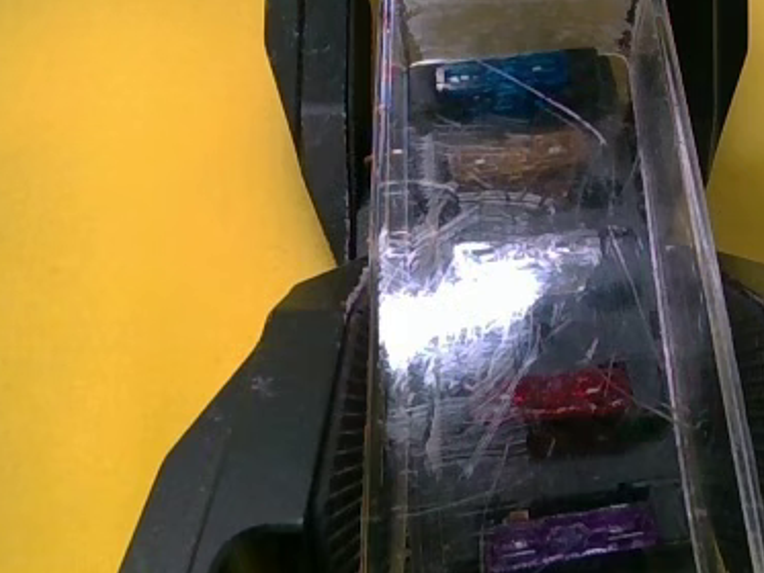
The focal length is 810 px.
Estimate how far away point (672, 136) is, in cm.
10.2
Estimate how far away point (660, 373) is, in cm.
9.0
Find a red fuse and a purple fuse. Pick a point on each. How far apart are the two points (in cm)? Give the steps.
Red fuse: at (595, 391), depth: about 8.9 cm
Purple fuse: at (527, 545), depth: about 8.2 cm
Offset in the image plane: about 1.6 cm
Depth offset = 8.9 - 8.2 = 0.7 cm
Straight-line distance = sqrt(offset in the image plane^2 + depth offset^2) = sqrt(1.6^2 + 0.7^2) = 1.7 cm
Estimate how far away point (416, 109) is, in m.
0.108
